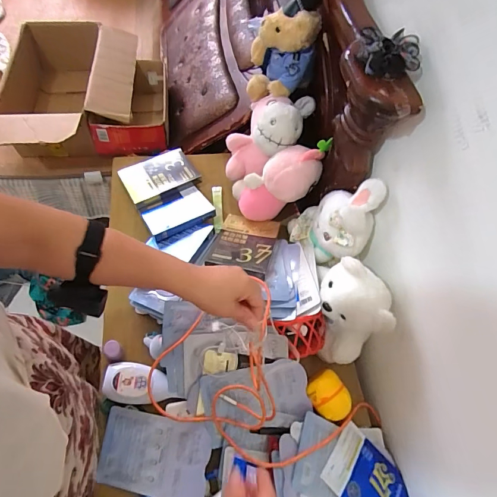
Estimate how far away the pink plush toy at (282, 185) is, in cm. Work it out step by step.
Edges: (238, 206), (332, 140)
Actual size ~ 24.9 cm
Size in the image = sqrt((332 - 238)**2 + (206 - 140)**2) = 115 px
Focal length ~ 360 px
Depth = focal length * actual size / size in the image = 360 * 24.9 / 115 = 77.9 cm
